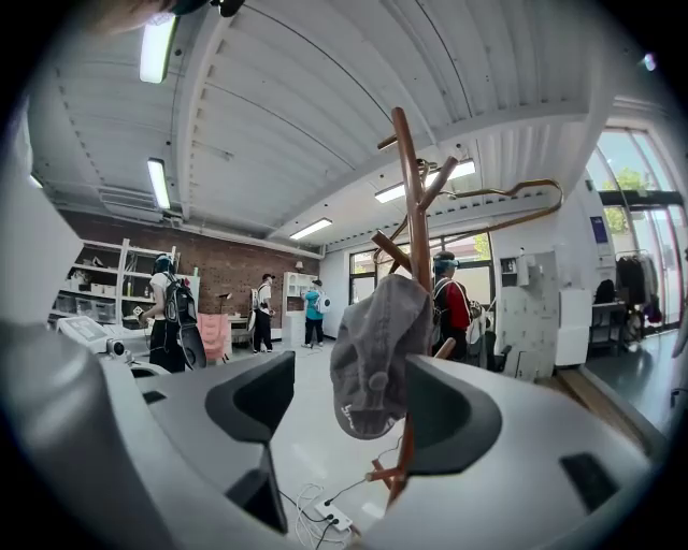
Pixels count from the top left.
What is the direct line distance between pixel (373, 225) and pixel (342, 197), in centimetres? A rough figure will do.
roughly 131 centimetres
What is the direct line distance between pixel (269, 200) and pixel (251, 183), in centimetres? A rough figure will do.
roughly 52 centimetres
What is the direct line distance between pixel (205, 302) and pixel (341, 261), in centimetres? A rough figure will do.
roughly 363 centimetres
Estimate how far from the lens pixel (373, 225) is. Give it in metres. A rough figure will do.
roughly 3.70 metres
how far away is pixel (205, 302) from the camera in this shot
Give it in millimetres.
roughly 2930 millimetres
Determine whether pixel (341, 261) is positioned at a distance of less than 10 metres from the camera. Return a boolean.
true
